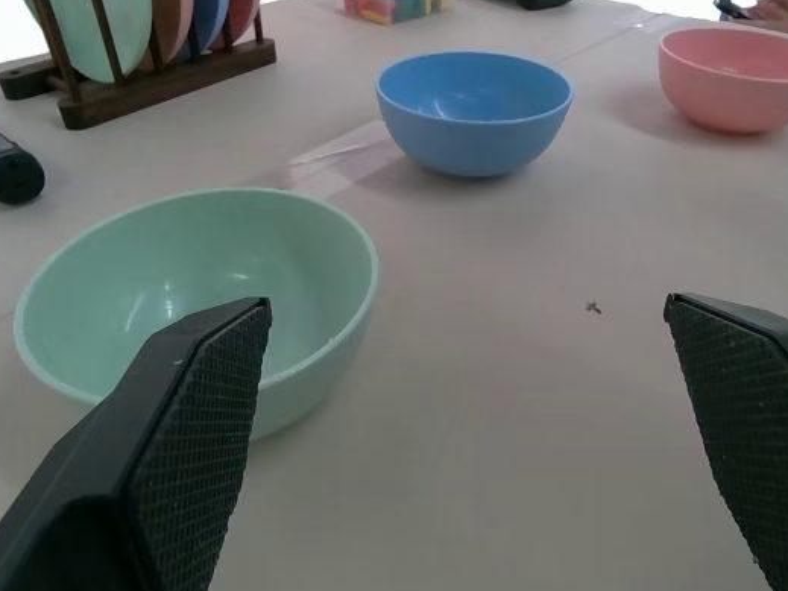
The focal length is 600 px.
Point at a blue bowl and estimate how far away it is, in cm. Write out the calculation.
Pixel: (482, 128)
Edge pixels: (383, 115), (565, 115)
Apparent size = 565 - 383 = 182 px
True size ≈ 11.4 cm
Distance from the camera = focal length · true size / apparent size = 600 · 11.4 / 182 = 37.6 cm
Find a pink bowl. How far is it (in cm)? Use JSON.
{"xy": [734, 79], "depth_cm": 42.1}
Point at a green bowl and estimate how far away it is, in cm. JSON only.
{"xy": [173, 257], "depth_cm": 29.1}
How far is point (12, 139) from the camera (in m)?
0.46
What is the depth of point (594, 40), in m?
0.67
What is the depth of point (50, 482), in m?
0.06
